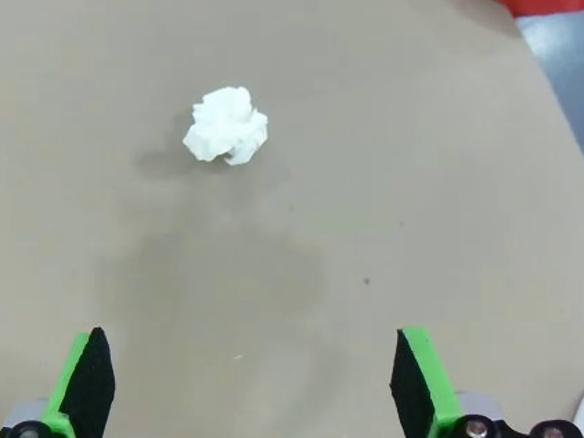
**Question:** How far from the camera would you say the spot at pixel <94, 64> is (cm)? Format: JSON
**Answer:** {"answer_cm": 34.1}

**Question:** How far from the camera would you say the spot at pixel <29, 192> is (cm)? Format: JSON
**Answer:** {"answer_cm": 33.1}

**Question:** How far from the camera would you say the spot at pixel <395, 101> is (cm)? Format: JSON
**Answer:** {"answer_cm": 38.9}

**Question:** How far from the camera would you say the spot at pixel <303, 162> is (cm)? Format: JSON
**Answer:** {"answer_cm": 37.3}

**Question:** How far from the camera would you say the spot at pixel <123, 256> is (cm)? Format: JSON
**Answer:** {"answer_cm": 34.6}

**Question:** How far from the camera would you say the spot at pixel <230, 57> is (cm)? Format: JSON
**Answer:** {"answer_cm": 36.2}

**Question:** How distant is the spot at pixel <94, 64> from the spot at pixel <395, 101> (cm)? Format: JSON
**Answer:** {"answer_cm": 23.5}

